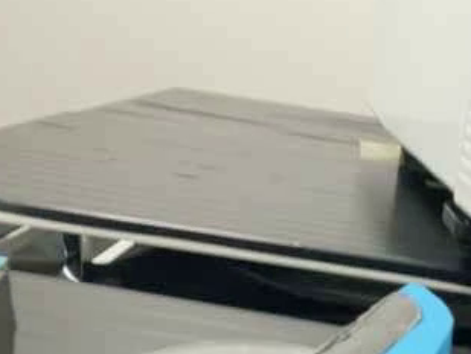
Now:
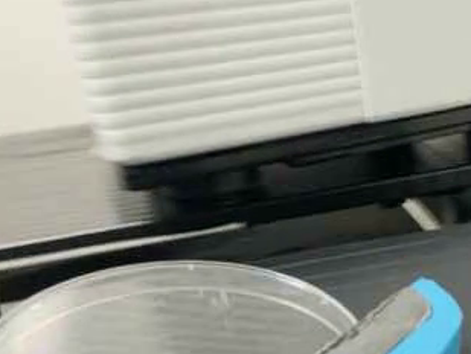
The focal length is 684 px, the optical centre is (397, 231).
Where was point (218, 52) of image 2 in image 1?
out of view
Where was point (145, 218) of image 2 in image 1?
[448, 266]
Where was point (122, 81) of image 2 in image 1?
out of view
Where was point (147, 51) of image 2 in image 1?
out of view
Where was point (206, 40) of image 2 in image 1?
out of view
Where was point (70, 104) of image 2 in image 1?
[318, 85]
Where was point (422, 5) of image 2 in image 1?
out of view
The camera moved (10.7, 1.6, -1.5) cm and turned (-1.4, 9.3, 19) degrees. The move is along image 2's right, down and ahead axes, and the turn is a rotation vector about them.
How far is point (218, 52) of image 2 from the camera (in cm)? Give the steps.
Same point in image 1: out of view, so can't triangulate
Estimated depth ≈ 30.9 cm
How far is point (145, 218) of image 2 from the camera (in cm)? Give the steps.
Same point in image 1: (448, 266)
Lens distortion: small
Without the rotation = (448, 266) rotated by (1.4, -9.3, -19) degrees = (345, 249)
Parallax in x = 345 − 145 = 200 px
Pixels from centre = 345 − 397 = -52 px
Depth = (focal length × move right − pixels from centre × move ahead) ÷ parallax = (684 × 10.7 − (-52) × (-1.5)) ÷ 200 = (7318.8 − 78) ÷ 200 = 7240.8 ÷ 200 = 36.2 cm
